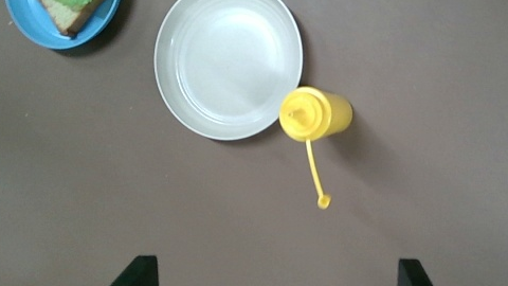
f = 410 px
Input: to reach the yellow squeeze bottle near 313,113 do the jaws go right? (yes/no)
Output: Yes.
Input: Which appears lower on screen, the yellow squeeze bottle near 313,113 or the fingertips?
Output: The fingertips.
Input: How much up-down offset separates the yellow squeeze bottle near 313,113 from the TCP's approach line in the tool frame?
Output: Up by 4.2 centimetres.
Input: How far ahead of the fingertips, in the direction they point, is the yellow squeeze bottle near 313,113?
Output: 18.6 centimetres.
